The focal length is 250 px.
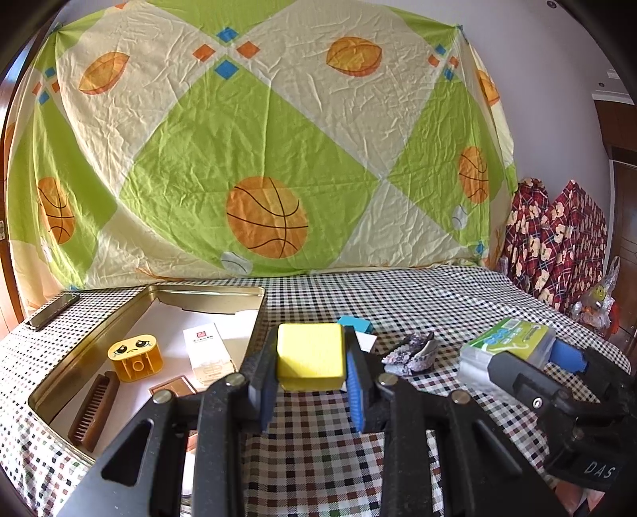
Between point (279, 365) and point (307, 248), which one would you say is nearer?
point (279, 365)

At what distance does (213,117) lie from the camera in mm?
352

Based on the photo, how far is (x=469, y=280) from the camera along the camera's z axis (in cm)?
47.7

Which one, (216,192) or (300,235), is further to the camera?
(300,235)

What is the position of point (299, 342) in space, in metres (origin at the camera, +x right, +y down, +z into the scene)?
(-0.005, 0.030, 0.099)

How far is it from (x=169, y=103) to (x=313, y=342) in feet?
1.596

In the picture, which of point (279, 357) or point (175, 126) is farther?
point (175, 126)

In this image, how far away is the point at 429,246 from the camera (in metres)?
0.546

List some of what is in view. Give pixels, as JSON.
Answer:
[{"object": "gold tin", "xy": [261, 314]}]

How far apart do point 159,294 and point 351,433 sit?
335mm

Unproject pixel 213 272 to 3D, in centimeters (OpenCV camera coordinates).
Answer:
(-20.4, 0.1, 47.7)

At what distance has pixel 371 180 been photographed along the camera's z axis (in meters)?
0.465

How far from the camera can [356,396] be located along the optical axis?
0.245ft

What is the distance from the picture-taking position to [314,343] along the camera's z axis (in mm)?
98

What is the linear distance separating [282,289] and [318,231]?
0.133 m

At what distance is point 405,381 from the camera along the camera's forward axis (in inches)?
2.97

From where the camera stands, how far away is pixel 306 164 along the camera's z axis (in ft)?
1.396

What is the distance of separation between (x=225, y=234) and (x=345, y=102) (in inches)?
13.95
